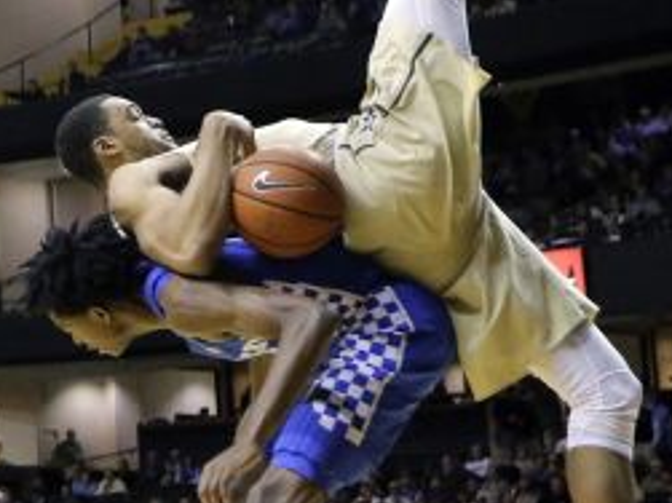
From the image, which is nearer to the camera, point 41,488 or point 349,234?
point 349,234

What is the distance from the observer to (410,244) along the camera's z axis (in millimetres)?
3972

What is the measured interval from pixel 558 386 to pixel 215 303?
1119mm

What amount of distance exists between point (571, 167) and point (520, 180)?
0.55 meters

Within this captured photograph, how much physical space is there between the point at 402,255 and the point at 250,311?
0.41 m

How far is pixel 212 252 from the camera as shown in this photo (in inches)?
147

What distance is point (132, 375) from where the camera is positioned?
2621cm

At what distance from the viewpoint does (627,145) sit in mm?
20596

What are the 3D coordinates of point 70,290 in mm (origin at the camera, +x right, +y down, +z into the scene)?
(-485, 71, 3866)

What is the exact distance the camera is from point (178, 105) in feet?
73.7

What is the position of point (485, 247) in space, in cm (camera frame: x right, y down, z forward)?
(30, -1, 419)

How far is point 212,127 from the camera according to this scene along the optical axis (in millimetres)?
3702

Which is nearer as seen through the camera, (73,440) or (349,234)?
(349,234)

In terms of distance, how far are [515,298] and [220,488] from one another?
93cm

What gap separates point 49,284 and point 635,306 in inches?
607

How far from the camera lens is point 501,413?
21.5m

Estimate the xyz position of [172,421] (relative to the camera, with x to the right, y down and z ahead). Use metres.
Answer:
(-1.90, 1.97, 24.59)

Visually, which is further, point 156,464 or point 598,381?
point 156,464

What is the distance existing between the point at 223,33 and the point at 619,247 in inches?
256

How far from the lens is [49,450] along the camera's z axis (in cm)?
2544

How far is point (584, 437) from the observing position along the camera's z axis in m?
4.61
